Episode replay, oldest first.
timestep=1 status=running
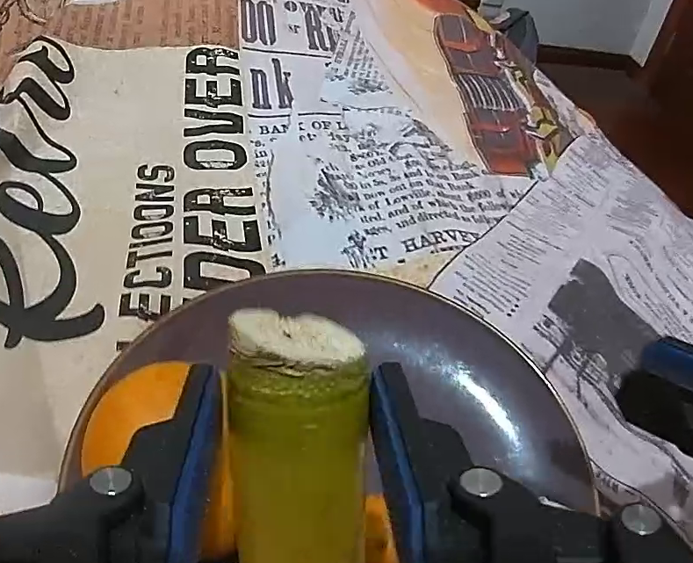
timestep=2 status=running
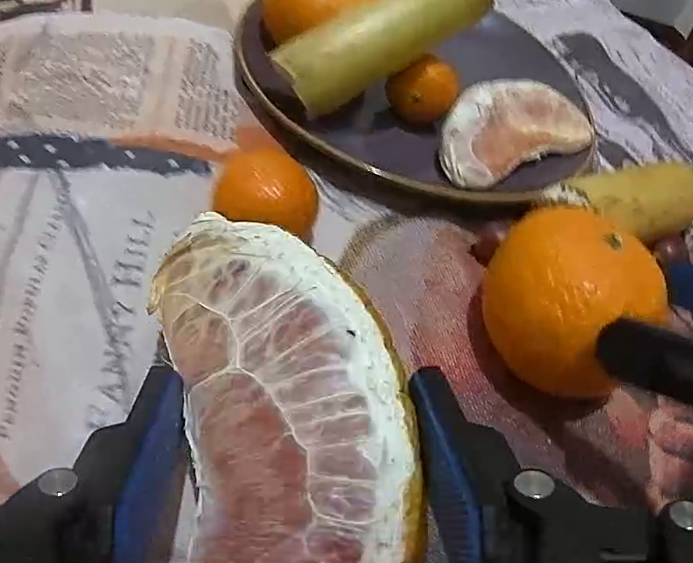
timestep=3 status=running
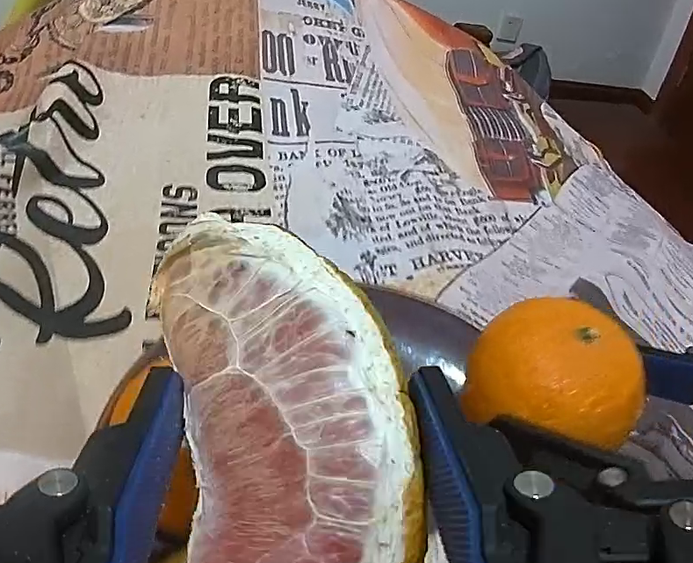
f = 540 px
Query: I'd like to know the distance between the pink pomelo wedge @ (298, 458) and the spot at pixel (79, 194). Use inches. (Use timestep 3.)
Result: Approximately 11.2 inches.
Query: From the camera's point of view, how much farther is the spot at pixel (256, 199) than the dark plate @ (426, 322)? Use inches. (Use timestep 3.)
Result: Approximately 4.0 inches.
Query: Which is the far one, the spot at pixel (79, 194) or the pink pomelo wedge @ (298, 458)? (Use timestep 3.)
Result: The spot at pixel (79, 194).
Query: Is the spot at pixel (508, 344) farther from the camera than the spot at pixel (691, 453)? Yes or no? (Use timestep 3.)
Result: No.
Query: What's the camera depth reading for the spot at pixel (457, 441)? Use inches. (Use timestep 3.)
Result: Approximately 3.6 inches.
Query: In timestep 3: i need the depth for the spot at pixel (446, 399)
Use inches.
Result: Approximately 4.2 inches.
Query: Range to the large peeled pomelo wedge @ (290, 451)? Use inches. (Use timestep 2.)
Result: Approximately 3.9 inches.
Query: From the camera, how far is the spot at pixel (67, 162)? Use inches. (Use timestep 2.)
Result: Approximately 7.0 inches.
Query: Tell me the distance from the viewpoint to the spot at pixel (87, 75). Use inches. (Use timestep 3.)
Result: Approximately 14.2 inches.
